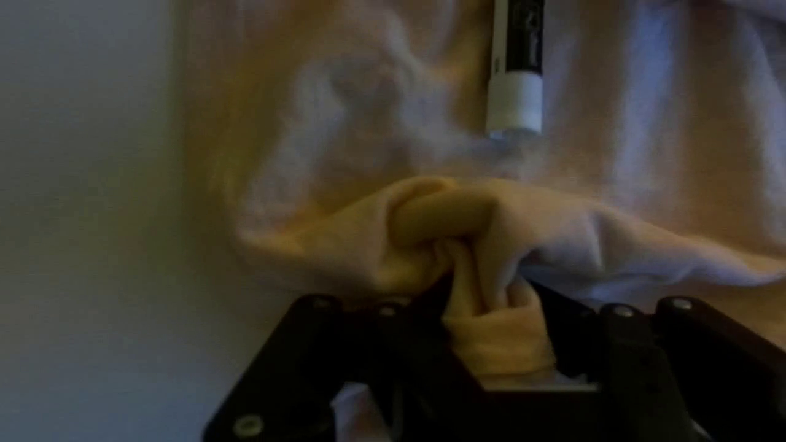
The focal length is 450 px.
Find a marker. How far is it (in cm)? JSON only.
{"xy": [517, 93], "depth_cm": 15.0}
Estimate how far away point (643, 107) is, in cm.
16.7
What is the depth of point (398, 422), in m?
0.113
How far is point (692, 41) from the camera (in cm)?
17.2
